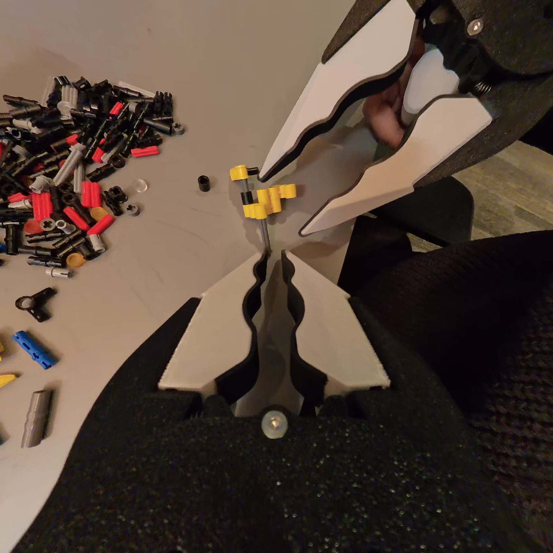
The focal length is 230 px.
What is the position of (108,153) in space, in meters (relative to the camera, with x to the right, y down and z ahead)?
(-0.106, -0.077, 0.146)

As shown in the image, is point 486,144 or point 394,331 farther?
point 394,331

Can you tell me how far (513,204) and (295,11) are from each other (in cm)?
165.9

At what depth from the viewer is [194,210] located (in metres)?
0.155

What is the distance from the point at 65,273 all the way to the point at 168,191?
7.5 cm

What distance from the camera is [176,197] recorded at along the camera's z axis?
15.4 cm

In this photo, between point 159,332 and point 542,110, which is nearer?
point 159,332

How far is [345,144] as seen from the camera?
193 millimetres

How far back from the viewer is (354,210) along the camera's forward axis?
0.133m

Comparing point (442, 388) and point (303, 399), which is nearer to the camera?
point (442, 388)

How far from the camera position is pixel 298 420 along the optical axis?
0.053 metres

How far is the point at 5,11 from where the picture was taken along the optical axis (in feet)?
0.502

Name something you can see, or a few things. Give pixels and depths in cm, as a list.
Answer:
- small yellow connector assembly (265, 200): 14.7 cm
- table (209, 60): 18.0 cm
- thin grey axle (265, 236): 15.7 cm
- loose black bush (204, 183): 15.7 cm

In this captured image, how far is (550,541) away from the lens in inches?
3.21

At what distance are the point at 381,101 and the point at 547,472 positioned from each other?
0.210 m

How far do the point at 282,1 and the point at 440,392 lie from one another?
12.44 inches

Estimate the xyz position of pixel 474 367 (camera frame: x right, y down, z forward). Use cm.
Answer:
(11.2, 5.2, 13.1)

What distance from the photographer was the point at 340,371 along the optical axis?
67 mm
